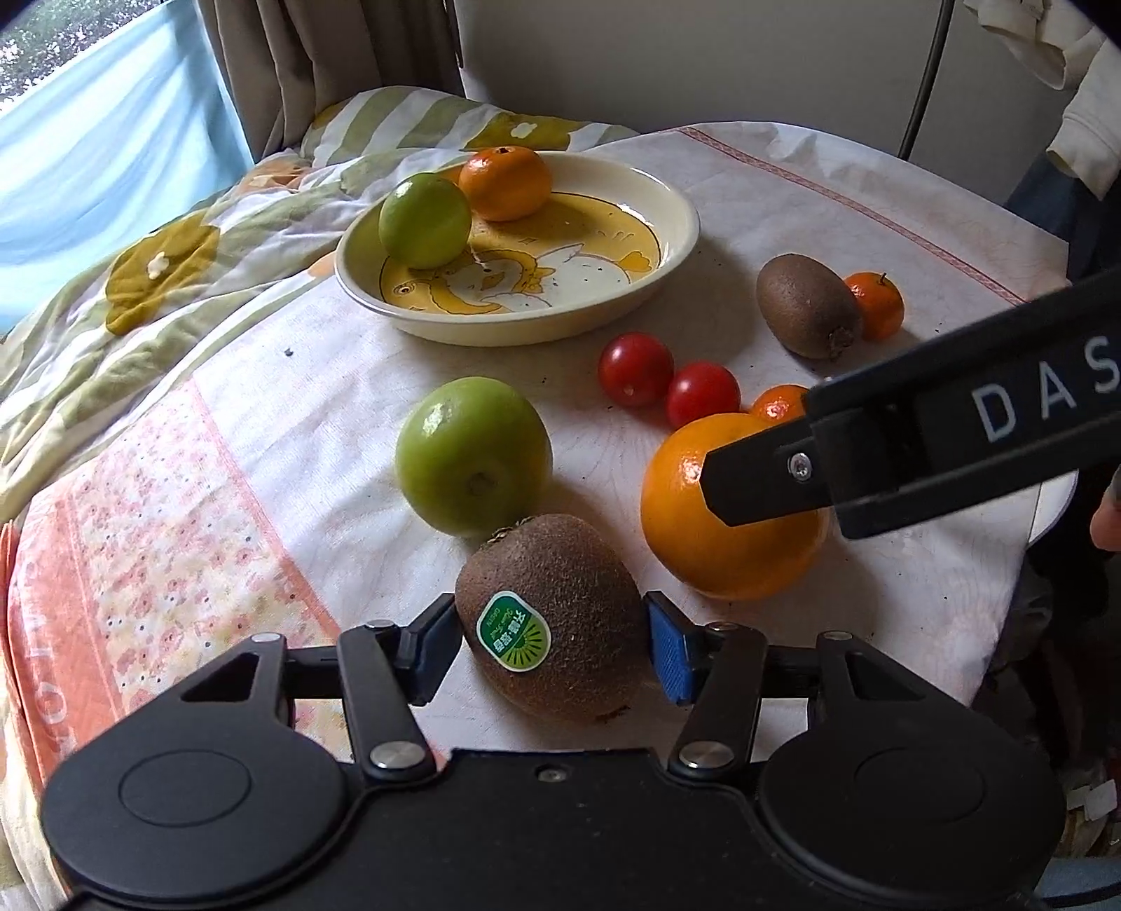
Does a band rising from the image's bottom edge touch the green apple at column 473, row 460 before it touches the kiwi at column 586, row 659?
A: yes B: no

B

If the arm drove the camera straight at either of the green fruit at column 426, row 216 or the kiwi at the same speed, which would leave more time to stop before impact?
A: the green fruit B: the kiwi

A

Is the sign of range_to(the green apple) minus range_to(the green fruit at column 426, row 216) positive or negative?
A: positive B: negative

B

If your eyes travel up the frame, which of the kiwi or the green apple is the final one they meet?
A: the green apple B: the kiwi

A

